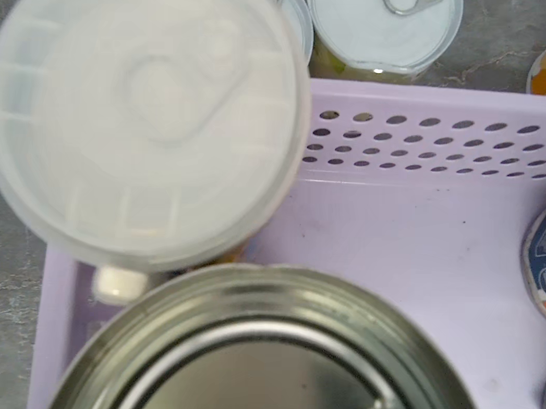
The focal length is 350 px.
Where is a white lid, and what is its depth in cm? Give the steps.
Position in the image: (378, 39)
Edge pixels: (309, 5), (462, 5)
Size in the image = 462 - 309 = 153 px
Physical size ~ 7.4 cm
Depth = focal length * physical size / size in the image = 350 * 7.4 / 153 = 16.9 cm
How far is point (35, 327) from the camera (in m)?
0.203
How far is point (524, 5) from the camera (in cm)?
24.0
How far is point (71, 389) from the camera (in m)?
0.063
